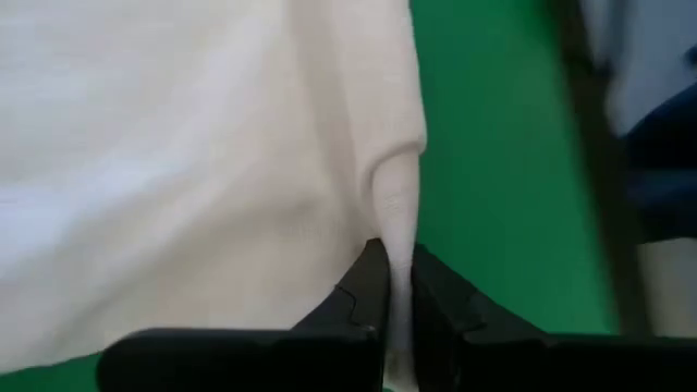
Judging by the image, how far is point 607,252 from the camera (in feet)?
0.51

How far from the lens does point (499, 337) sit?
0.05 metres

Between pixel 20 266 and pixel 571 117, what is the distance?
230 mm

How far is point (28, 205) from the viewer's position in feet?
0.42

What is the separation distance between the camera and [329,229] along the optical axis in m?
0.14

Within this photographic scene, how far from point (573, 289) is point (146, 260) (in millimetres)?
175

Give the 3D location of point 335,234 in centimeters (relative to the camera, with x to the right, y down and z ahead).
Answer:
(-0.6, 1.4, 13.8)

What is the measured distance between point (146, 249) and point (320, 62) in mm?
98

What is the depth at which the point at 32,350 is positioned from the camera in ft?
0.41

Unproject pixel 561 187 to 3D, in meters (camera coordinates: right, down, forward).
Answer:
(0.094, -0.005, 0.157)

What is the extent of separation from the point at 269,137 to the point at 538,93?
0.12 metres

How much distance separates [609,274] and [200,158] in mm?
180

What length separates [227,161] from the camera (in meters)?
0.14

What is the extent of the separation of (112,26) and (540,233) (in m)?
0.20

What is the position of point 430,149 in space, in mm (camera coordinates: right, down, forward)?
(34, -22, 153)

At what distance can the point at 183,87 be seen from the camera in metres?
0.14

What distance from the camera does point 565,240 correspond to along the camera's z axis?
154 mm

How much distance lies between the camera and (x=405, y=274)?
0.09 m
